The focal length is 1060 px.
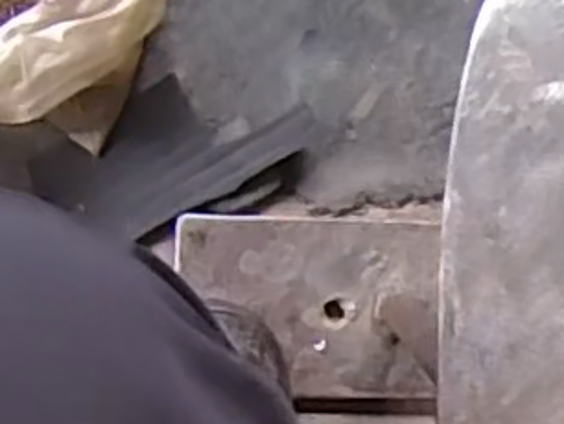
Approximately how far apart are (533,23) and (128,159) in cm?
35.9

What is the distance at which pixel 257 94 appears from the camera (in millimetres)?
582

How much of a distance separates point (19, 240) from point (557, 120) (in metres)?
0.127

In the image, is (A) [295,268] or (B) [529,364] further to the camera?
(A) [295,268]

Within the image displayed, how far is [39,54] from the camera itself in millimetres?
519

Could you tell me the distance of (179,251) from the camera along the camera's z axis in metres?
0.578

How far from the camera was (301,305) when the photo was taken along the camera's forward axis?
58.0 centimetres

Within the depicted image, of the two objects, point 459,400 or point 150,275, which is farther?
point 459,400

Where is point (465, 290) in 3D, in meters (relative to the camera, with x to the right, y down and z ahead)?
(0.042, 0.018, 0.243)

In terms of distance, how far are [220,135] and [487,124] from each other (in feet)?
1.113

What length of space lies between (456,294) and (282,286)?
1.110 feet

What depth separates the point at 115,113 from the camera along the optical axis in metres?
0.571

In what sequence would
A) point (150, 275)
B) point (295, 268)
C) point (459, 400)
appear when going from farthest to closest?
point (295, 268), point (459, 400), point (150, 275)

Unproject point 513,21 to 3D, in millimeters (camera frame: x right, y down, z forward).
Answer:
(56, -46, 256)

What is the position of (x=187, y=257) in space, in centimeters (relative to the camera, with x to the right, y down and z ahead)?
(-5.2, 2.5, 57.9)

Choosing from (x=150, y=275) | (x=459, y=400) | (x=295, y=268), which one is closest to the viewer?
(x=150, y=275)

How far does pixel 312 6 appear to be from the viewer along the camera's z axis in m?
0.584

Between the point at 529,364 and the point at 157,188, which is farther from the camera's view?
the point at 157,188

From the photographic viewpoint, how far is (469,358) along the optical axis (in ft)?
0.790

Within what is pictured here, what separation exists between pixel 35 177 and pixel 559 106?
1.262ft

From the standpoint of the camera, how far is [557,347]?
9.50 inches

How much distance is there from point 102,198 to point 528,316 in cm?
37.6

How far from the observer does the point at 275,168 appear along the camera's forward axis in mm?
584
